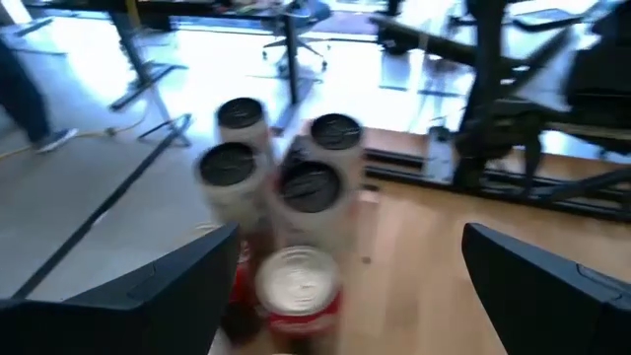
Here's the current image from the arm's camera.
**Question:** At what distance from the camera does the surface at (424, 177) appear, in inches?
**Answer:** 25.2 in

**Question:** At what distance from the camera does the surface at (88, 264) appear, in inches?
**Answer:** 56.8 in

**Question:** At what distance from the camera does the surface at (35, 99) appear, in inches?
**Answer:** 80.9 in

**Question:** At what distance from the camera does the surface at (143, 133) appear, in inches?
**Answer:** 85.1 in

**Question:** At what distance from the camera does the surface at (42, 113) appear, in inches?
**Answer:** 83.1 in

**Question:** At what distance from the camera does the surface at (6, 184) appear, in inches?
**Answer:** 72.5 in

